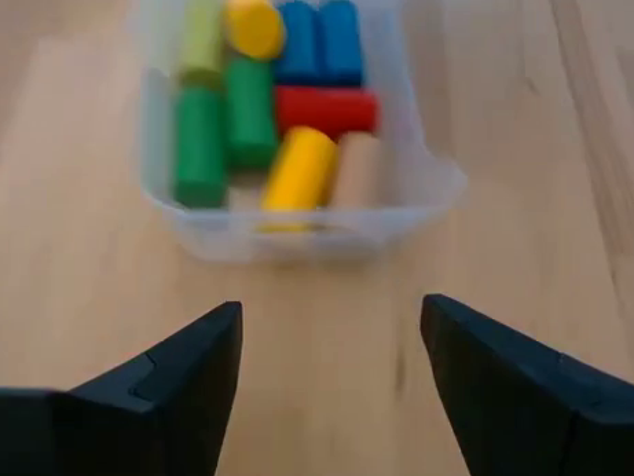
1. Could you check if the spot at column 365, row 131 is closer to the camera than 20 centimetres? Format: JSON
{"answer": false}
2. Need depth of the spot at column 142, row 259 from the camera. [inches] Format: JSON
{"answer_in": 9}
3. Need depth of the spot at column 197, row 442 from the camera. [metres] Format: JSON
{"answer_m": 0.07}
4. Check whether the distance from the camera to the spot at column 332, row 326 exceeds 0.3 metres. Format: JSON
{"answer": false}
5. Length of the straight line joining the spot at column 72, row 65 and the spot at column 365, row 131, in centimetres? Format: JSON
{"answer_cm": 19}
